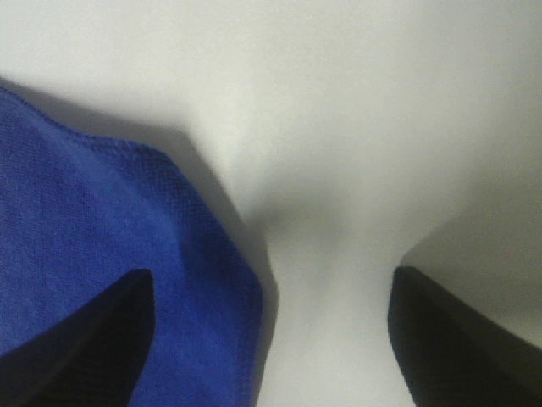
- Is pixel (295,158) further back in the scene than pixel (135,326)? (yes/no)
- yes
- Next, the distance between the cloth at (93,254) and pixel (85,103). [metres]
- 0.056 m
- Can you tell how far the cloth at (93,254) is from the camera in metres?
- 0.161 m
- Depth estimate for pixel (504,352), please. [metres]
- 0.077 m
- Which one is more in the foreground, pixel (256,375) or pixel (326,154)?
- pixel (326,154)
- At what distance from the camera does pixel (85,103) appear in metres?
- 0.148 m
